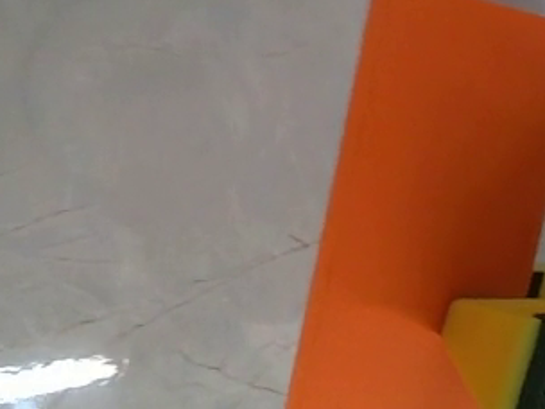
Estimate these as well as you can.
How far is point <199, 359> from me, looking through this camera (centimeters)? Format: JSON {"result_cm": 17.8}
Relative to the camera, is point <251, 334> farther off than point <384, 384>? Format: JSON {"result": false}
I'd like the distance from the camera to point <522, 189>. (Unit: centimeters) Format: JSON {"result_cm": 24.5}
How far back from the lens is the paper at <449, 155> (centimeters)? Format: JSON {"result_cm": 22.2}
